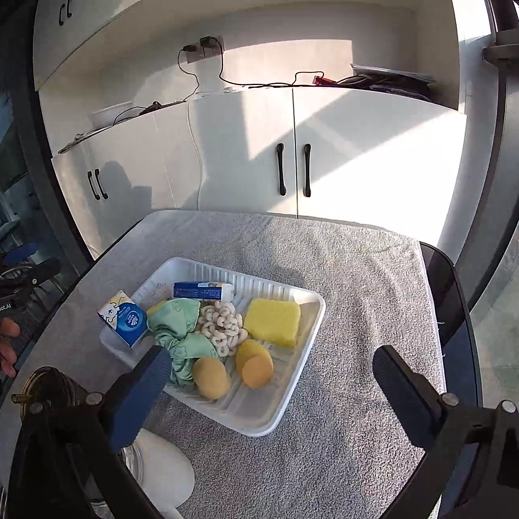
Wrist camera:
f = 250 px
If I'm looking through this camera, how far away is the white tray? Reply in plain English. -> The white tray appears at a camera distance of 9.3in.
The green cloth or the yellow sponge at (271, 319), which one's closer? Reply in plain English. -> Comparing the yellow sponge at (271, 319) with the green cloth, the nearer to the camera is the green cloth.
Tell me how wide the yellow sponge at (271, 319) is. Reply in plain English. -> For the yellow sponge at (271, 319), the width is 2.6in.
